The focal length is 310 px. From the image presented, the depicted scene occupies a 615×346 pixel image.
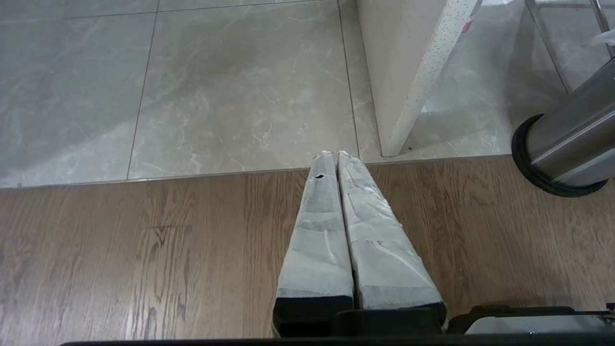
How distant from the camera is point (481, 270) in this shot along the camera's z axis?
69.6 centimetres

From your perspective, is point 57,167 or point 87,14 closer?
point 57,167

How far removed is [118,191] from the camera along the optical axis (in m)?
0.789

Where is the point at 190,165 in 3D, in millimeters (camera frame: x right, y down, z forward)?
(-303, -35, 812)

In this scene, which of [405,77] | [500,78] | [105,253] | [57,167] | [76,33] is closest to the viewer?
[405,77]

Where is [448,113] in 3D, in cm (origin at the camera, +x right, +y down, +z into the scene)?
(38.8, -18.1, 85.1)

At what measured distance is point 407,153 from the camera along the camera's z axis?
2.660 feet

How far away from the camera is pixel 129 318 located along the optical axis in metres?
0.675

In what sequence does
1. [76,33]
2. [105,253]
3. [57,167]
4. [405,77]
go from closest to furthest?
[405,77] → [105,253] → [57,167] → [76,33]

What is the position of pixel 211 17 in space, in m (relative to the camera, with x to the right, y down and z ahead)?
(-0.315, -0.533, 1.020)

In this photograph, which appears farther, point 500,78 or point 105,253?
point 500,78

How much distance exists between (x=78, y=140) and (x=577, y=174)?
1.245m

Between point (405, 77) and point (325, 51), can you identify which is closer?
point (405, 77)

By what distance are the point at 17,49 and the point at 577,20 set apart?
175.5 centimetres

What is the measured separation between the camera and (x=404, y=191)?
77.2 cm

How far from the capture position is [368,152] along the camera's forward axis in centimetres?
81.5

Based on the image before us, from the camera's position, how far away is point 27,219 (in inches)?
30.39

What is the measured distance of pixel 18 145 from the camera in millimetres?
849

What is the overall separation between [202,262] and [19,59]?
2.947ft

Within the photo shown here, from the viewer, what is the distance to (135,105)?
0.891 m

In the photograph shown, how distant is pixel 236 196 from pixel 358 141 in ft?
1.141

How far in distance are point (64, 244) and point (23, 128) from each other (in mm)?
388

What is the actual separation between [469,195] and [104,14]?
1256 mm
